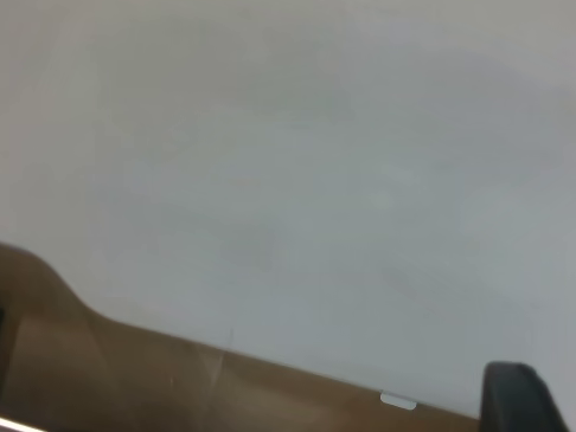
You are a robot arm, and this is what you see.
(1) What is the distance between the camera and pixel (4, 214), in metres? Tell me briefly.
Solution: The estimated depth of pixel (4, 214) from the camera is 0.411 m.
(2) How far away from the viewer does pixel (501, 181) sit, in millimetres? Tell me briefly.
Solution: The range from the camera to pixel (501, 181) is 408 mm.
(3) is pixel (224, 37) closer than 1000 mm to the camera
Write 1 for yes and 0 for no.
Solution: 1
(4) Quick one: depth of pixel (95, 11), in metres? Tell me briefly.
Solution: Pixel (95, 11) has a depth from the camera of 0.436 m.
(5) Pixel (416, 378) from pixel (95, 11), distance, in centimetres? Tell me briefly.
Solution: Between pixel (416, 378) and pixel (95, 11), the distance is 28.2 cm.
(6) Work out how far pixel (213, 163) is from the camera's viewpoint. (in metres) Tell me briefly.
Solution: In camera coordinates, pixel (213, 163) has a depth of 0.414 m.
